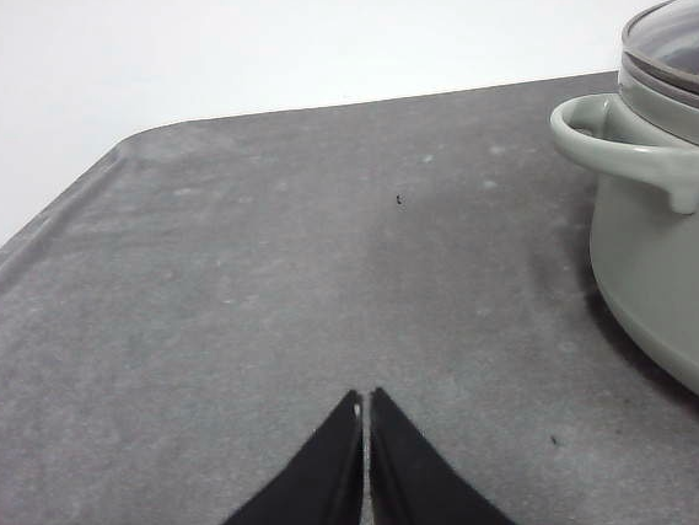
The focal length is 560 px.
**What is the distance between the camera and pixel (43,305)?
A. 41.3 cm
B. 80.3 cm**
A.

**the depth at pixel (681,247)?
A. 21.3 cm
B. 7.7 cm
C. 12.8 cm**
A.

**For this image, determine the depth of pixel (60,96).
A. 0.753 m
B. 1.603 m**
A.

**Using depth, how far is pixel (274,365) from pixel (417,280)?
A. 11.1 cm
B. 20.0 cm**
A.

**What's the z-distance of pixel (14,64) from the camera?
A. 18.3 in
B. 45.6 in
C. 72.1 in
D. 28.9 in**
D.

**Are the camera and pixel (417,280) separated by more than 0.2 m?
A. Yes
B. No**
A.

